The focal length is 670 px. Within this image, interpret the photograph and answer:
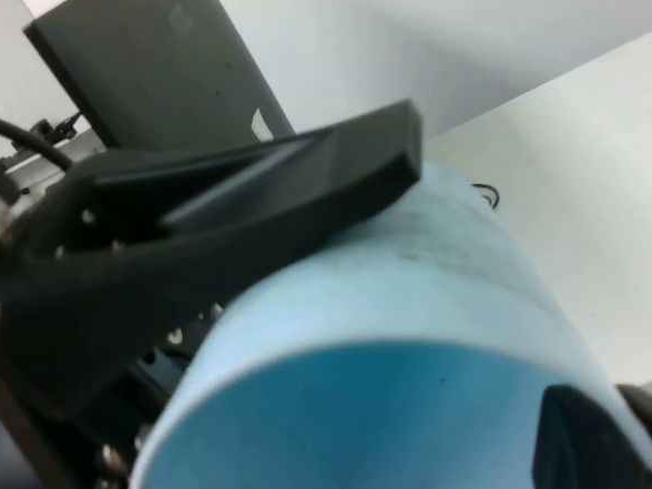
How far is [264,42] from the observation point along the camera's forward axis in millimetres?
920

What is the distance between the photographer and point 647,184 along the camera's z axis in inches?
24.82

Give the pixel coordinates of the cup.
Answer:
[420,305]

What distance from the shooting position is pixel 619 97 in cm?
76.5

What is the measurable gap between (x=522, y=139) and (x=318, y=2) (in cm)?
32.4

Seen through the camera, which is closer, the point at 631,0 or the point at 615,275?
the point at 615,275

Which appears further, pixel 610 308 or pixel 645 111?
pixel 645 111

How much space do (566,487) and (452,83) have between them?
90.4 cm

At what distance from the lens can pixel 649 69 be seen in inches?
30.63

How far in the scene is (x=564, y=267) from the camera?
60.3 cm

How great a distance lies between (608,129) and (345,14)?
0.374 m

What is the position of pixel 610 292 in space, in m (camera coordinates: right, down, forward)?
(0.233, 0.039, 0.555)

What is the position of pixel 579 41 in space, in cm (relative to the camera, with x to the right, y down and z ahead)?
(34.4, -27.6, 92.2)

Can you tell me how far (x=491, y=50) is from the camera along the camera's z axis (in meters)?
0.926

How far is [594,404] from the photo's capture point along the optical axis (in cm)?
10.1

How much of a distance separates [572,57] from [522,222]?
0.371 m

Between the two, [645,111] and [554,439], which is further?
[645,111]

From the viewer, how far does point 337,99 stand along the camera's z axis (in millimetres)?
966
